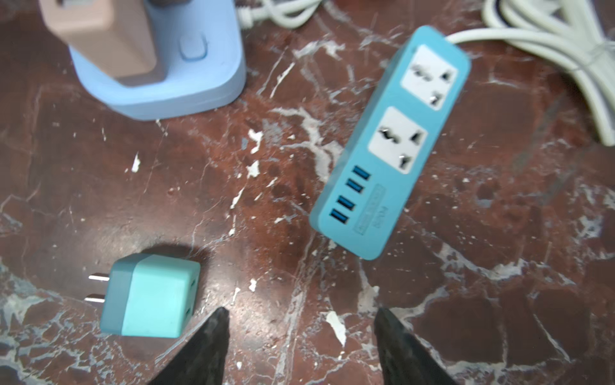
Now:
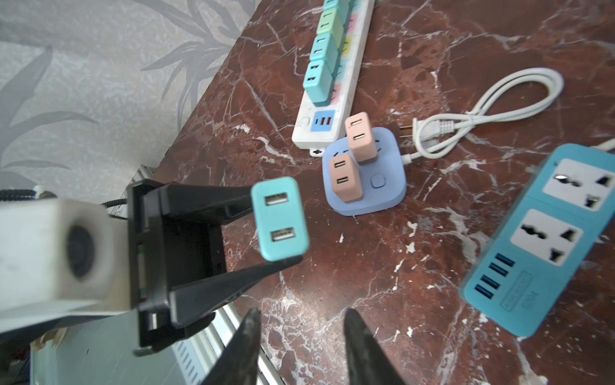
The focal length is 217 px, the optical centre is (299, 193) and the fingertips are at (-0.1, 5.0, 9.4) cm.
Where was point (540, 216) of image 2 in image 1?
[396, 115]
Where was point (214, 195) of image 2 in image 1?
out of view
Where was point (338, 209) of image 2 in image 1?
[115, 104]
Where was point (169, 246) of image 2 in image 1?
out of view
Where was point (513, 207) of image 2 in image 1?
[370, 107]
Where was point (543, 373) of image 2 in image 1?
[376, 283]
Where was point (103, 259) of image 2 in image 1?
out of view
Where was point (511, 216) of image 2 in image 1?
[370, 117]
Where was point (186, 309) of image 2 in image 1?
out of view
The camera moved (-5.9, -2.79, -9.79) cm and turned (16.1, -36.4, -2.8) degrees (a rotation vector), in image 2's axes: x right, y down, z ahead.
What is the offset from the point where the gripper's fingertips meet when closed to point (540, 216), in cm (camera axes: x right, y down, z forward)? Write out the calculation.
In image 1: (396, 115)
Lens distortion: small
Without the rotation = (396, 115) rotated by (-16.1, 36.4, 2.8) degrees = (661, 160)
Parallax in x = 661 - 540 = 121 px
Pixels from centre = 661 - 299 = 362 px
Depth = (focal length * move right - pixels from centre * move ahead) / parallax = (217 * (-5.9) - 362 * (-9.79)) / 121 = (-1280.3 - (-3543.98)) / 121 = 2263.68 / 121 = 18.7 cm
Right of the camera: about 20.9 cm
Down from the camera: about 1.8 cm
From the fingertips = (right, down, depth) - fingertips = (20.9, 1.8, 18.7) - (-0.1, 5.0, 9.4) = (21.0, -3.2, 9.3) cm
Is that point where the fingertips would close? no
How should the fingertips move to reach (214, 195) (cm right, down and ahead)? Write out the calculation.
In image 1: out of view, so can't triangulate
Depth by eye: about 14.1 cm
Right of the camera = (x - centre x) * depth / focal length = (214 - 299) * 14.1 / 217 = -5.5 cm
Down from the camera = (y - centre y) * depth / focal length = (195 - 193) * 14.1 / 217 = 0.1 cm
From the fingertips = (right, down, depth) - fingertips = (-5.5, 0.1, 14.1) - (-0.1, 5.0, 9.4) = (-5.4, -4.9, 4.7) cm
Is that point where the fingertips would close? no
